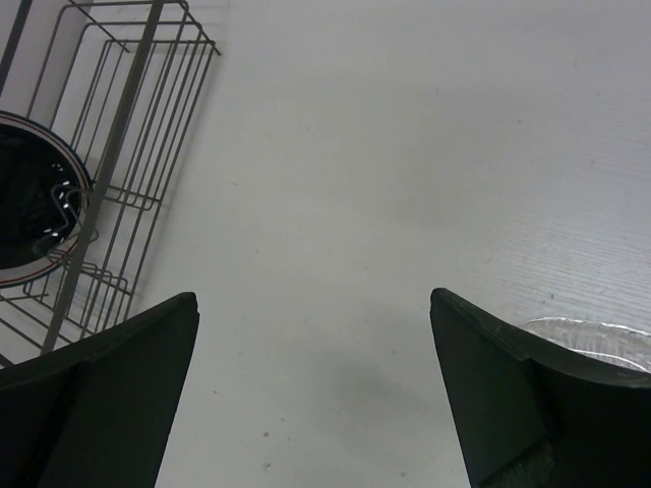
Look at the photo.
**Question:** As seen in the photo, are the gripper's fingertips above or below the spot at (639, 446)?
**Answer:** In the photo, the gripper's fingertips are above the spot at (639, 446).

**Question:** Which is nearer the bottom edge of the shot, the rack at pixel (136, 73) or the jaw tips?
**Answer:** The jaw tips are nearer the bottom of the shot than the rack at pixel (136, 73).

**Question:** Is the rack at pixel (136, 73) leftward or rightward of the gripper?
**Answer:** For the rack at pixel (136, 73), it's left.

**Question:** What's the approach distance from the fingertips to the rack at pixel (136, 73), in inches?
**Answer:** 11.0 inches or so.

